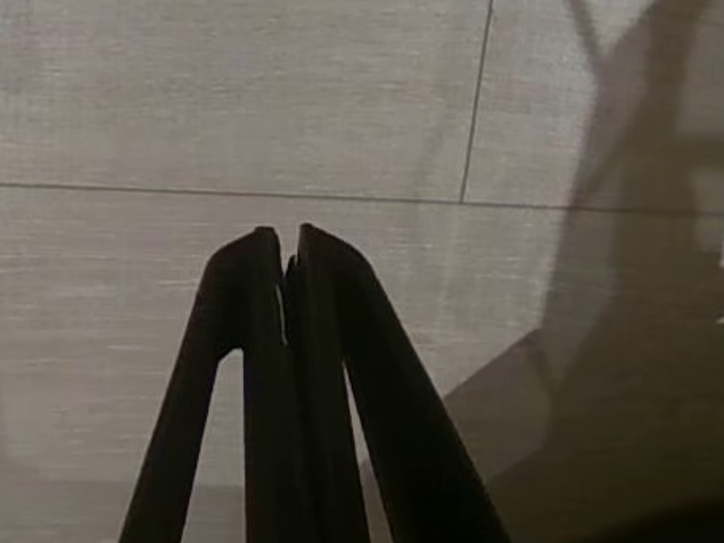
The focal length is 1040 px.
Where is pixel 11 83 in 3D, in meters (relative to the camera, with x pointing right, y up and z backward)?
(-0.143, 0.077, -0.409)

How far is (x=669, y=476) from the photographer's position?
0.525 metres

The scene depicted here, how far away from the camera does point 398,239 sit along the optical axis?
458 mm

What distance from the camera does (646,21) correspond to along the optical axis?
43.8cm

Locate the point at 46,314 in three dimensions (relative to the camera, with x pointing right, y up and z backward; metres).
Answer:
(-0.141, -0.019, -0.449)

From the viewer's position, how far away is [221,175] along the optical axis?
437 millimetres

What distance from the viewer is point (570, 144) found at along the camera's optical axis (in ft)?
1.486

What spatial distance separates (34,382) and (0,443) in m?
0.037

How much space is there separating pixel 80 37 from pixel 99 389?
160mm

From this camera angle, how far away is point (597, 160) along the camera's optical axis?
1.499 feet

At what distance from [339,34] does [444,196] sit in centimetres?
8.3

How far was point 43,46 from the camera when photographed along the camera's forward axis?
1.331 feet

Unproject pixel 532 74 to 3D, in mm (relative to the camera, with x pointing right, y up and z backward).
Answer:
(67, 80, -439)

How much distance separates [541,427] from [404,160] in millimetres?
149

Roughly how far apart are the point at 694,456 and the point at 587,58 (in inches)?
8.02

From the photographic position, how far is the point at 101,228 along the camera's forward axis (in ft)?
1.436

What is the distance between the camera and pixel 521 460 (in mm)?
511

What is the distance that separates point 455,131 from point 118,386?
0.614 ft
